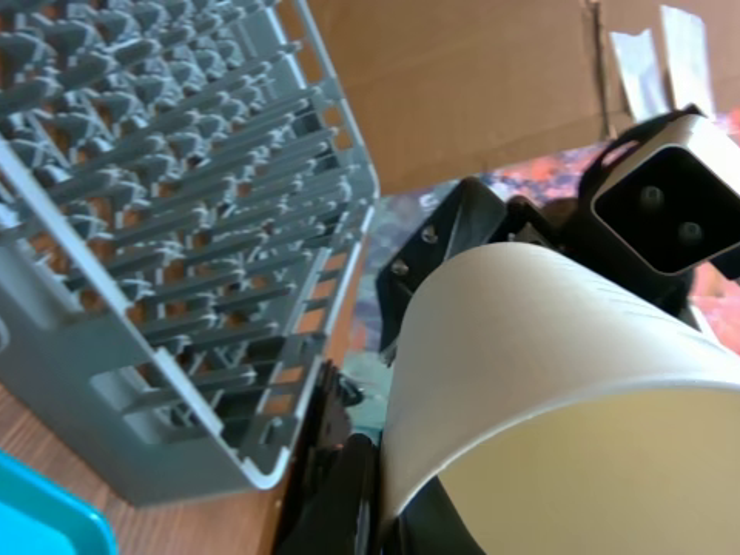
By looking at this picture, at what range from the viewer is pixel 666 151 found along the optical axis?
15.8cm

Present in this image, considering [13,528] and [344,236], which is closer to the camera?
[13,528]

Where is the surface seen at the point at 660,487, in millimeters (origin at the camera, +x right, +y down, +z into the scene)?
(64, 47, 108)

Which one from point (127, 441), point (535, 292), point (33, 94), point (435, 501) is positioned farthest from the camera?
point (127, 441)

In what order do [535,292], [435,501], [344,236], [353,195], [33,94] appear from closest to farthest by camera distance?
[435,501], [535,292], [33,94], [344,236], [353,195]

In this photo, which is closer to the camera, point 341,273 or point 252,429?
point 252,429

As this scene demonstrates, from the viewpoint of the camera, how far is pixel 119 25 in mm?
416

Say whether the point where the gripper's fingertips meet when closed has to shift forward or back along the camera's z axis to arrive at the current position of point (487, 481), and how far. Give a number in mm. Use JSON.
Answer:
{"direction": "forward", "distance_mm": 32}

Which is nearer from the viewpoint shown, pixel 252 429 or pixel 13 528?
pixel 13 528

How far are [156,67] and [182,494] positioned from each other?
14.14 inches

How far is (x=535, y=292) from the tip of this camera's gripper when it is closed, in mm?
45

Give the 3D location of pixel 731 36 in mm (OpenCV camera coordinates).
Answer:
(554, -370, 747)

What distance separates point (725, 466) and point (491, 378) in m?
0.064

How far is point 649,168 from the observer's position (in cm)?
16.4

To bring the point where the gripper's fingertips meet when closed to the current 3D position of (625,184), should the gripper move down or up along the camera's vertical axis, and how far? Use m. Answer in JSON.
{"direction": "up", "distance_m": 0.066}

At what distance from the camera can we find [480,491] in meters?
0.126

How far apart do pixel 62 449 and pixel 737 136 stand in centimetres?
103.2

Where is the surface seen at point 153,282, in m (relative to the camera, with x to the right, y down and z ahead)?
(-0.172, 0.004, 0.401)

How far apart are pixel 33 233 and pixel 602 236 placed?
0.251 meters

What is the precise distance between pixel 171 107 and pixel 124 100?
2.74 inches

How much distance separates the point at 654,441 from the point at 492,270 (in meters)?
0.053

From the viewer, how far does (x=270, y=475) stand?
1.065 feet

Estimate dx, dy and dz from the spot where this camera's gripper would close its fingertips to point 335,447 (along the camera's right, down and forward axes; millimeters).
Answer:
(-41, 160, 475)

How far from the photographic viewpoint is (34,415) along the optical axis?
298 millimetres

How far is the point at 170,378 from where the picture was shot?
270mm

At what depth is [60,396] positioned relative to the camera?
0.286 m

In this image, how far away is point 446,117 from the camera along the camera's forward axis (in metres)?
0.874
